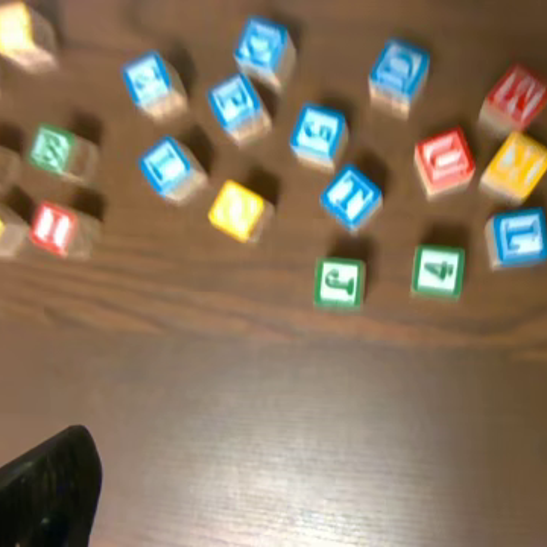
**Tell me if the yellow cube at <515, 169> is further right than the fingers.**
yep

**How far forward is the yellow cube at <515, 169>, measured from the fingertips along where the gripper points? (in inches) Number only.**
9.2

